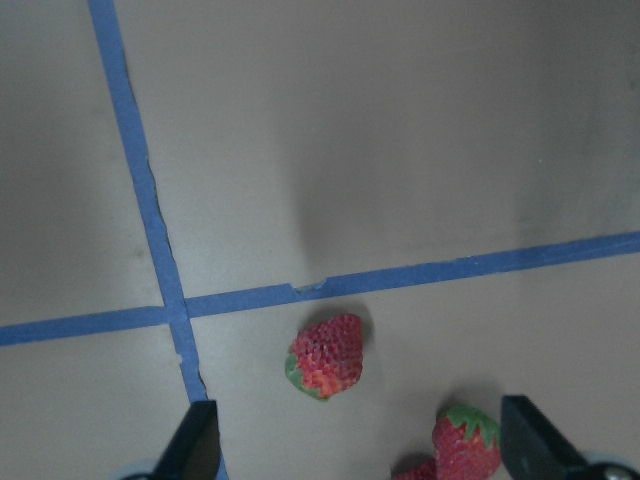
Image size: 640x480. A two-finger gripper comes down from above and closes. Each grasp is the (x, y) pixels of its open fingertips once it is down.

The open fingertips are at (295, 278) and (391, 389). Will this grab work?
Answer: Yes

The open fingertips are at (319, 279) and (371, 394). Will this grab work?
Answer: Yes

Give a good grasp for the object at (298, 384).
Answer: [[300, 302], [354, 388]]

